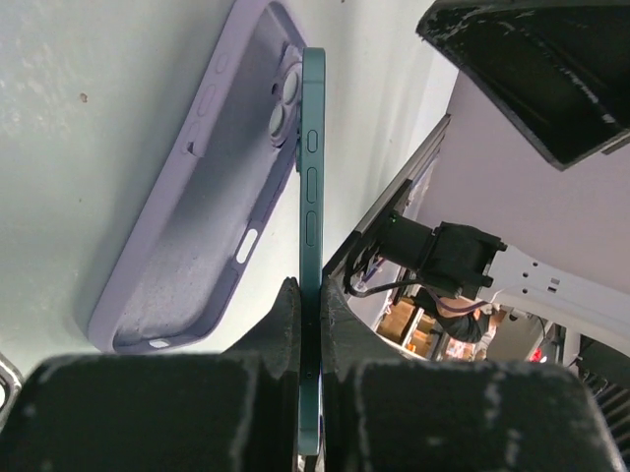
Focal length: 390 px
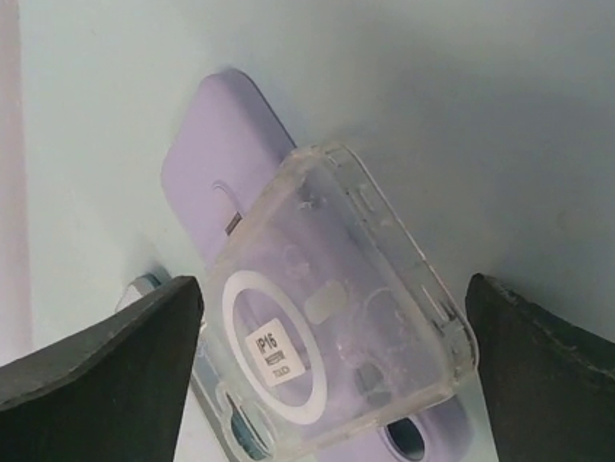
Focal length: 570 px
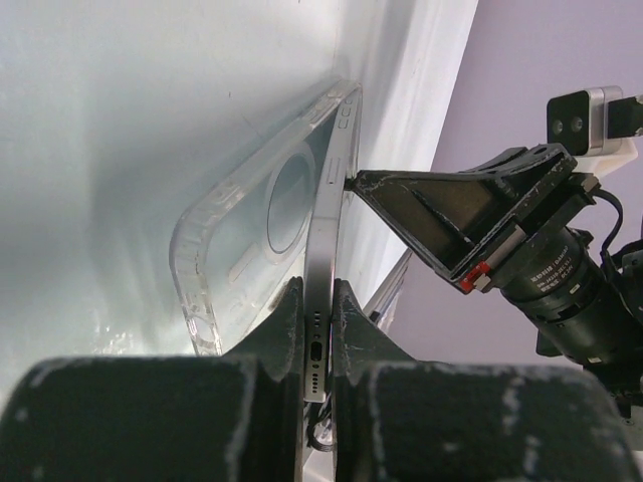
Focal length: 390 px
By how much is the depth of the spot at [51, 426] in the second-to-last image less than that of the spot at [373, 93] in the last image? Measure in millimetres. 179 mm.
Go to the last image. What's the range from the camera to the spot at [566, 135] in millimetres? Approx. 265 mm.
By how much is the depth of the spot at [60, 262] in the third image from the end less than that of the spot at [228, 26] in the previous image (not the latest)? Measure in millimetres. 89 mm.
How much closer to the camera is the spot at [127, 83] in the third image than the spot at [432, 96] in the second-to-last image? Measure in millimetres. 53 mm.
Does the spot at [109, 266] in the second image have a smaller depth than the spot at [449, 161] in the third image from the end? Yes.
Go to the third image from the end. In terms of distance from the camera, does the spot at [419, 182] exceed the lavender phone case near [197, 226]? Yes.
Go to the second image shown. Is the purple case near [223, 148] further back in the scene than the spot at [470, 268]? Yes.
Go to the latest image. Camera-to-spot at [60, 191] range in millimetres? Approx. 87 mm.
